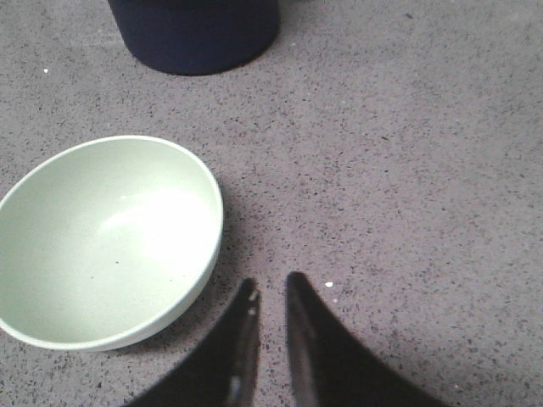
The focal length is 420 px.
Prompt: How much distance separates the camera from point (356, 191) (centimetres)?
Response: 30 cm

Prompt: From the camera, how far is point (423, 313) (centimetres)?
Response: 25 cm

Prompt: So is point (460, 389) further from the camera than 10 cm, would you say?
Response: Yes

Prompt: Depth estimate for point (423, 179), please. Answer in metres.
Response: 0.31 m

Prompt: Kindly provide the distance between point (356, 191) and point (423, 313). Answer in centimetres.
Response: 9 cm

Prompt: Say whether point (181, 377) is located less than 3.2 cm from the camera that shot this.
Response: No

